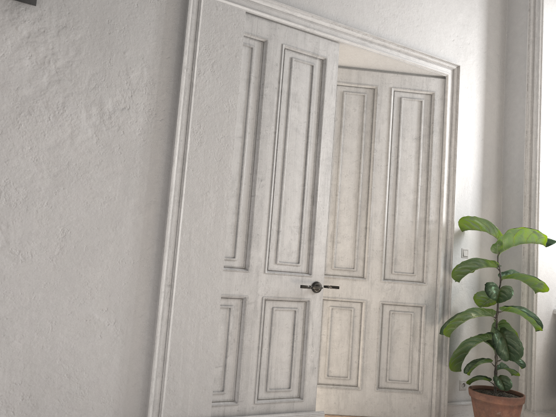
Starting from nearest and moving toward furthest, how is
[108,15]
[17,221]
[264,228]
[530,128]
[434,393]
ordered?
1. [17,221]
2. [108,15]
3. [264,228]
4. [434,393]
5. [530,128]

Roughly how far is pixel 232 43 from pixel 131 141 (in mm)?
973

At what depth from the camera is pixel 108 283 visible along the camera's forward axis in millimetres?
2931

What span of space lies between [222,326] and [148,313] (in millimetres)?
505

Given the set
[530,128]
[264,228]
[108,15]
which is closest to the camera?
[108,15]

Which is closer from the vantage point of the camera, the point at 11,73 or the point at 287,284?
the point at 11,73

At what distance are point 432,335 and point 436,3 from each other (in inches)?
109

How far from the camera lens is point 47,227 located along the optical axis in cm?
280

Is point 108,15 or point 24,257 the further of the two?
point 108,15

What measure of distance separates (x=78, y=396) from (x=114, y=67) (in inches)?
74.9

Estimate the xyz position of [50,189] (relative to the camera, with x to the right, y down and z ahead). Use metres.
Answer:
(-1.27, -0.11, 2.82)

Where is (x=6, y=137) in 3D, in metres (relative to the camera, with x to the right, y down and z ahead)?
(-1.47, -0.38, 2.74)

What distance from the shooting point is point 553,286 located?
166 inches

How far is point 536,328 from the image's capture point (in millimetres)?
3731

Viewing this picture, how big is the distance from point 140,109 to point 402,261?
2.36 metres

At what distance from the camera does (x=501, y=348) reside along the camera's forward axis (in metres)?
3.63

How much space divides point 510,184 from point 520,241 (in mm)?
827

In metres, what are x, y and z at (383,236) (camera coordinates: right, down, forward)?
(0.86, 0.22, 4.13)

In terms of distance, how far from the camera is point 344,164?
4199 millimetres

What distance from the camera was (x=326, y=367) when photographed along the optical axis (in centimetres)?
399

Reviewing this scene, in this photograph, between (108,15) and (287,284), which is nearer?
(108,15)

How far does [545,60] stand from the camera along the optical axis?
4374mm

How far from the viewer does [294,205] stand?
360cm
